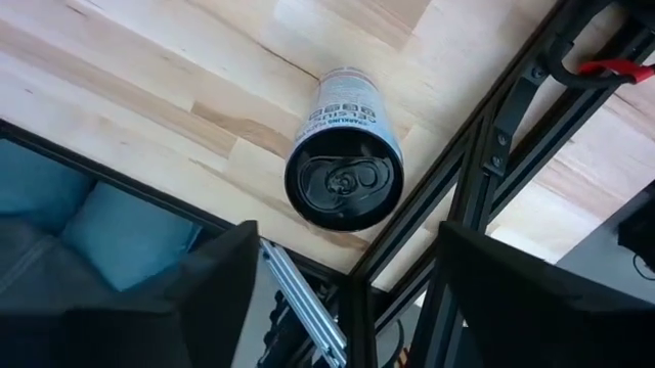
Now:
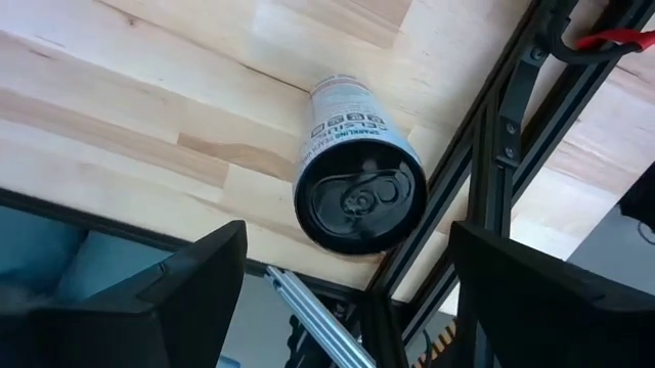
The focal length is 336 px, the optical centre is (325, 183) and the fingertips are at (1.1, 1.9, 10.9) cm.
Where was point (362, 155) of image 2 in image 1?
[349, 142]
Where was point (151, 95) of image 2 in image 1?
[172, 63]
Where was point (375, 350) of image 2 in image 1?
[348, 331]
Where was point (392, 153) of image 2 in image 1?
[376, 144]
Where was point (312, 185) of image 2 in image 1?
[302, 162]
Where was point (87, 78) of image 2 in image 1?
[115, 38]
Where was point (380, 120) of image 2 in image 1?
[372, 113]
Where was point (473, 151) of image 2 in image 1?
[464, 157]
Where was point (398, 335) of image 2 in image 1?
[372, 321]
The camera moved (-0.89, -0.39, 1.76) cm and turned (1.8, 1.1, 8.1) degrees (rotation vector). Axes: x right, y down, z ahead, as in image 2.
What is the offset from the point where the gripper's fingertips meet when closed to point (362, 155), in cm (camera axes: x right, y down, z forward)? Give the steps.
Match in image 1: (349, 142)
Lens distortion: small
Without the rotation = (349, 142) rotated by (-1.8, -1.1, -8.1) degrees = (337, 150)
Parallax in x = 337 − 362 = -25 px
Pixels from centre = 337 − 325 = 12 px
Depth = (focal length × move right − pixels from centre × move ahead) / parallax = (336 × (-0.89) − 12 × 1.76) / (-25) = (-299.04 − 21.12) / (-25) = -320.16 / (-25) = 12.8 cm
Right of the camera = (x − centre x) × depth / focal length = (362 − 325) × 12.8 / 336 = 1.4 cm
Down from the camera = (y − centre y) × depth / focal length = (155 − 183) × 12.8 / 336 = -1.1 cm
From the fingertips = (right, down, depth) − fingertips = (1.4, -1.1, 12.8) − (1.1, 1.9, 10.9) = (0.3, -3.0, 1.9) cm
Between the fingers? no
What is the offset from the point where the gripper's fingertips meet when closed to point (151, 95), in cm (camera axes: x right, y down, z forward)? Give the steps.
Match in image 1: (172, 63)
Lens distortion: small
Without the rotation = (172, 63) rotated by (-1.8, -1.1, -8.1) degrees = (151, 97)
Parallax in y = 97 − 95 = 2 px, too small to triangulate
Depth ≈ 26.8 cm
Right of the camera = (x − centre x) × depth / focal length = (151 − 325) × 26.8 / 336 = -13.9 cm
Down from the camera = (y − centre y) × depth / focal length = (95 − 183) × 26.8 / 336 = -7.0 cm
From the fingertips = (right, down, depth) − fingertips = (-13.9, -7.0, 26.8) − (1.1, 1.9, 10.9) = (-15.0, -8.9, 15.9) cm
Between the fingers? no
